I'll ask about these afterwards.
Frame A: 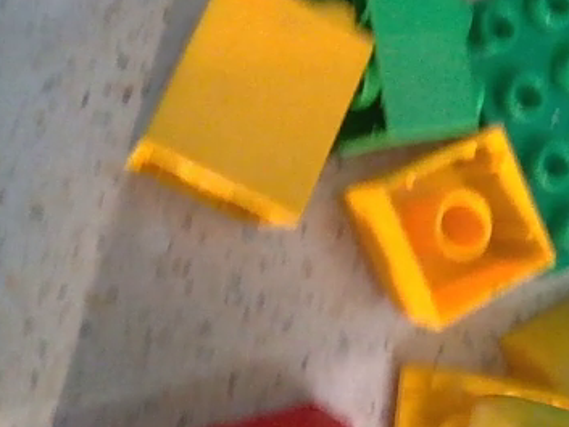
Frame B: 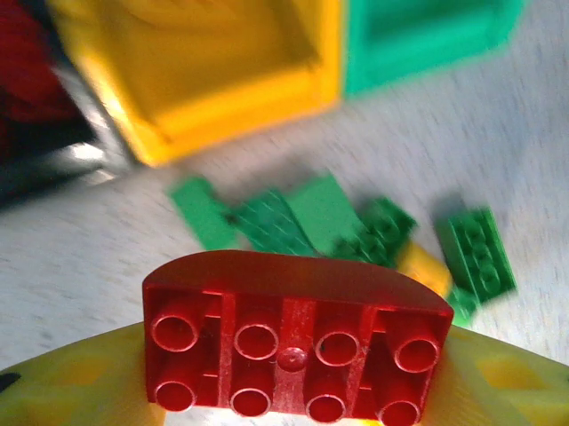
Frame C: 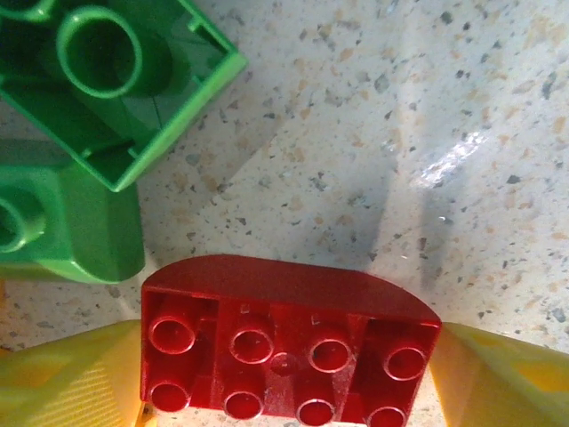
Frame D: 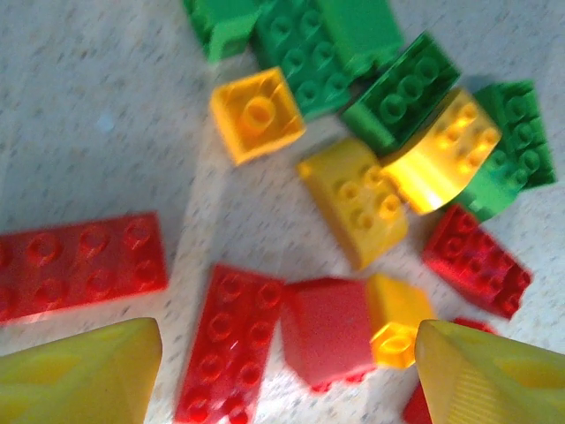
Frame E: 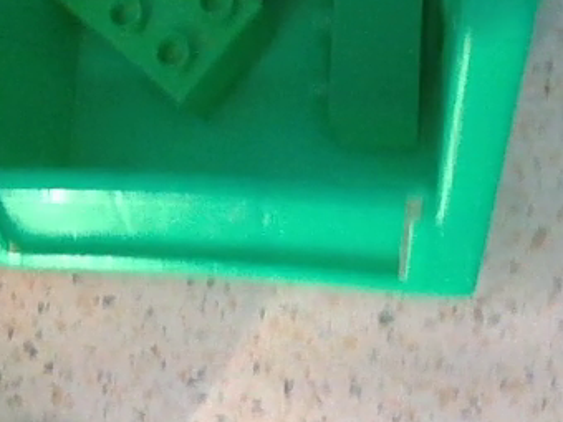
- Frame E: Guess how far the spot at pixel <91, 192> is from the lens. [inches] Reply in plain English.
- The spot at pixel <91, 192> has a depth from the camera of 5.4 inches.
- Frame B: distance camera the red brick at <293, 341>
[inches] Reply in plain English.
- The red brick at <293, 341> appears at a camera distance of 2.8 inches.
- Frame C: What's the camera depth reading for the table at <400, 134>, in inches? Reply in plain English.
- By my estimate, the table at <400, 134> is 3.1 inches from the camera.
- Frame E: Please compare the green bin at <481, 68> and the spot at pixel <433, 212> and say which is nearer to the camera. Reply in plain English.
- From the camera's viewpoint, the closer of the green bin at <481, 68> and the spot at pixel <433, 212> is the green bin at <481, 68>.
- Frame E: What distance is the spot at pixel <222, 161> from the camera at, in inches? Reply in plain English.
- The distance between the lens and the spot at pixel <222, 161> is 6.9 inches.
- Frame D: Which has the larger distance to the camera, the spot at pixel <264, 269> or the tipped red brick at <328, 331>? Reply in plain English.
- Of the two, the spot at pixel <264, 269> and the tipped red brick at <328, 331>, the farther is the spot at pixel <264, 269>.
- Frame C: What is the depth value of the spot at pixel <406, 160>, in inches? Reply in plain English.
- Seen from the camera, the spot at pixel <406, 160> lies at a depth of 3.2 inches.
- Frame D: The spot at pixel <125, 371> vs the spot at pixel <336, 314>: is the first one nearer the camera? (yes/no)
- Yes
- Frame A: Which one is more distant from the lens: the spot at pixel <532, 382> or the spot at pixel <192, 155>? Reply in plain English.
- When the spot at pixel <532, 382> and the spot at pixel <192, 155> are compared by camera distance, the farther is the spot at pixel <532, 382>.
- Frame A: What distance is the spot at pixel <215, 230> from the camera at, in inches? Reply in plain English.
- The spot at pixel <215, 230> sits 5.5 inches from the camera.
